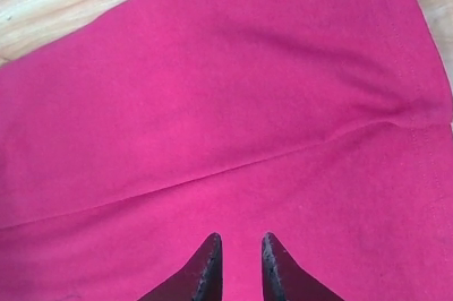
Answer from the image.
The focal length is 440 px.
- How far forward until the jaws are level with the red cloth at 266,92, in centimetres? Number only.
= 13.7
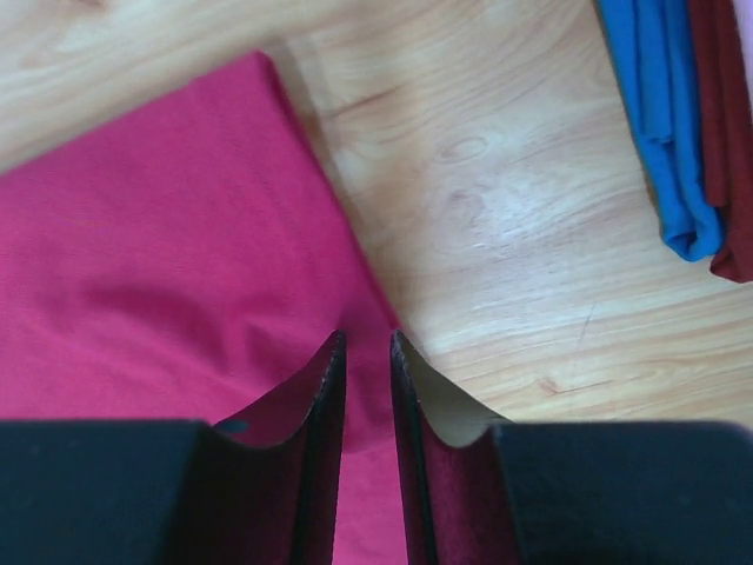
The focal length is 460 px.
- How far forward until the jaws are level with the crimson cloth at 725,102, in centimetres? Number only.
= 2.0
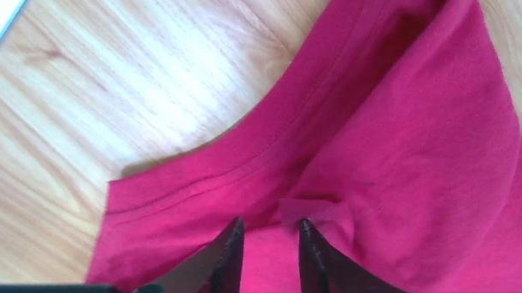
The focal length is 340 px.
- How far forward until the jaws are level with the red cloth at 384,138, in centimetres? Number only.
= 2.6
